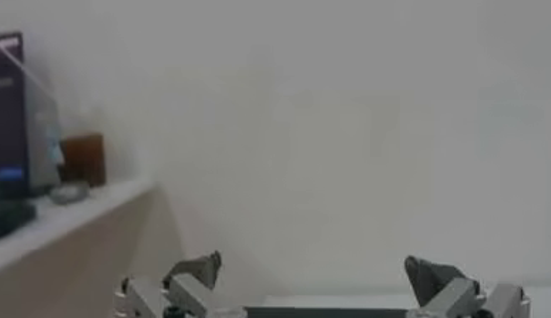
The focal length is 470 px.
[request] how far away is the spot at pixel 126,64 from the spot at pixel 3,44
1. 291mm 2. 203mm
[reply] 2.
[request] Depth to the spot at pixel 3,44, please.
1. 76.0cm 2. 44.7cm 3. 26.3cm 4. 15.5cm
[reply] 1.
